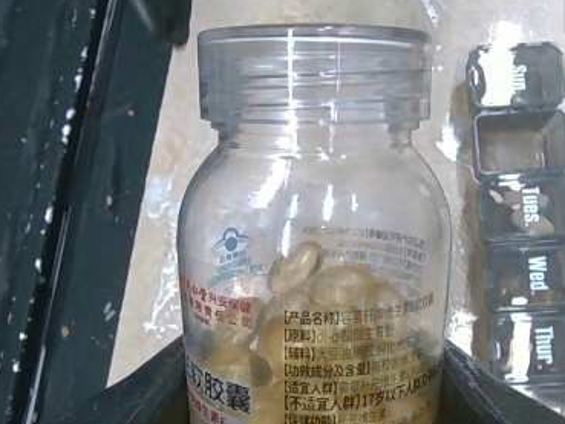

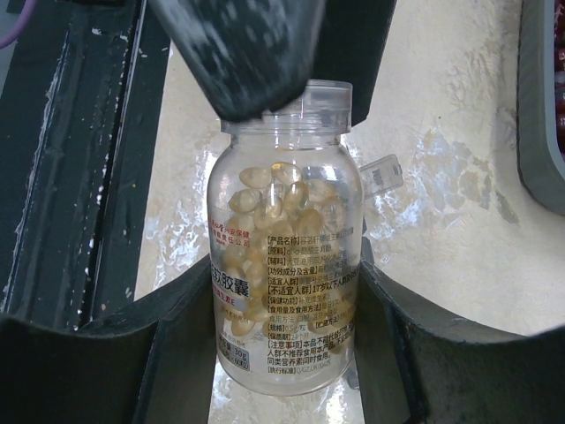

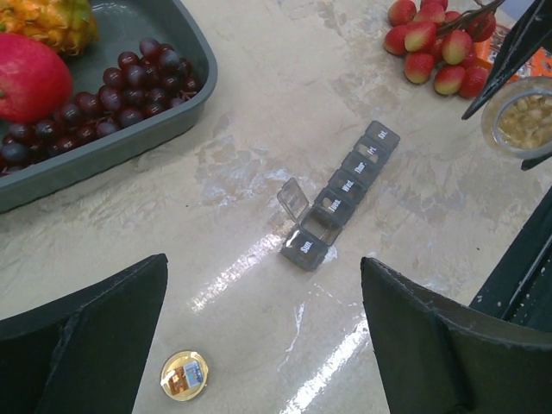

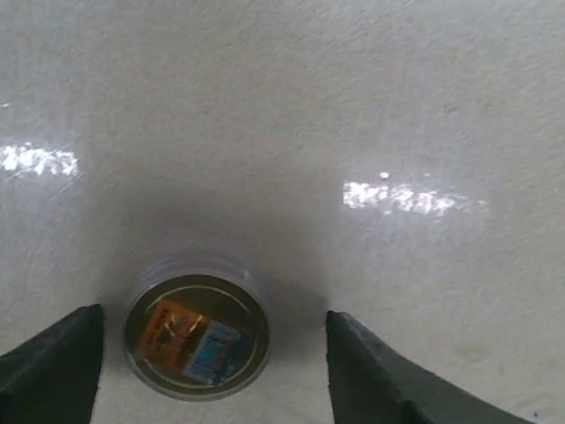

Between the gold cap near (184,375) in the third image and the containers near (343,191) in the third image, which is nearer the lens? The gold cap
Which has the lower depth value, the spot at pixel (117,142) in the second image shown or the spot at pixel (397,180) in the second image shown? The spot at pixel (397,180) in the second image shown
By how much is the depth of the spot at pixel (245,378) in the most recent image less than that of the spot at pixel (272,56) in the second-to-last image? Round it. 12 in
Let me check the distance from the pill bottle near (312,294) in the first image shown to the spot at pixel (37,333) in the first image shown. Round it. Roughly 9 in
